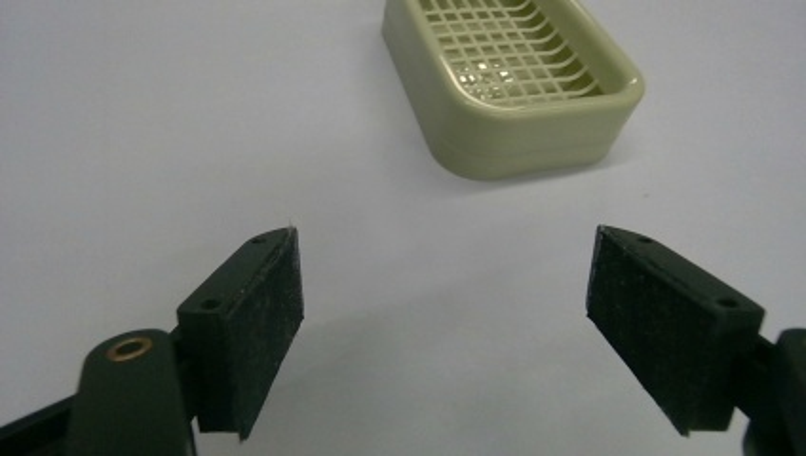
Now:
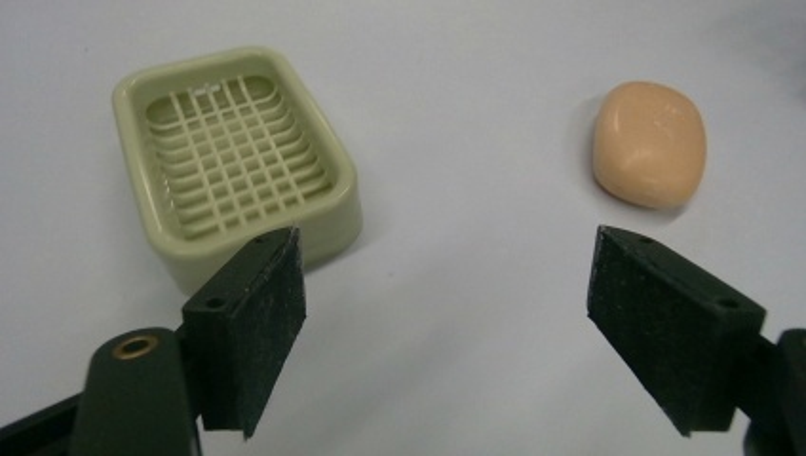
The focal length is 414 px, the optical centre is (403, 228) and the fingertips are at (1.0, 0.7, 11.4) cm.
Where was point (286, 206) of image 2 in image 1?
[548, 105]
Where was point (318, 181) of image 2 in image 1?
[585, 87]
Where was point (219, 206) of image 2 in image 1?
[489, 89]
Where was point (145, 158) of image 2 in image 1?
[429, 29]
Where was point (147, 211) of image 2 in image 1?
[443, 72]
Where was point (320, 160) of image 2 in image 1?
[588, 68]
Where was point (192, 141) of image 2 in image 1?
[452, 30]
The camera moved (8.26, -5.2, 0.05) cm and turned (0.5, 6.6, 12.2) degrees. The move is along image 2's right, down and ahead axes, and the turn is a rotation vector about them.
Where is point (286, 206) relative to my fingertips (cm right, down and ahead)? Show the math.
In image 1: (548, 105)
Lens distortion: small
Corrected for the turn = (548, 105) rotated by (-0.5, -6.6, -12.2) degrees = (469, 90)
Shift in x = 469 - 286 = 183 px
Pixels from centre = 469 - 403 = 66 px
Depth = (focal length * move right - pixels from centre * move ahead) / shift = (414 * 8.26 - 66 * 0.05) / 183 = (3419.64 - 3.3) / 183 = 3416.34 / 183 = 18.7 cm
Right of the camera = (x - centre x) * depth / focal length = (286 - 403) * 18.7 / 414 = -5.3 cm
Down from the camera = (y - centre y) * depth / focal length = (206 - 228) * 18.7 / 414 = -1.0 cm
Offset = (right, down, depth) - fingertips = (-5.3, -1.0, 18.7) - (1.0, 0.7, 11.4) = (-6.3, -1.7, 7.3) cm
Between the fingers? no
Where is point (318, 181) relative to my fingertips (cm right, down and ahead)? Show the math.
In image 1: (585, 87)
Lens distortion: small
Corrected for the turn = (585, 87) rotated by (-0.5, -6.6, -12.2) degrees = (499, 67)
Shift in x = 499 - 318 = 181 px
Pixels from centre = 499 - 403 = 96 px
Depth = (focal length * move right - pixels from centre * move ahead) / shift = (414 * 8.26 - 96 * 0.05) / 181 = (3419.64 - 4.8) / 181 = 3414.84 / 181 = 18.9 cm
Right of the camera = (x - centre x) * depth / focal length = (318 - 403) * 18.9 / 414 = -3.9 cm
Down from the camera = (y - centre y) * depth / focal length = (181 - 228) * 18.9 / 414 = -2.1 cm
Offset = (right, down, depth) - fingertips = (-3.9, -2.1, 18.9) - (1.0, 0.7, 11.4) = (-4.9, -2.8, 7.5) cm
Between the fingers? no
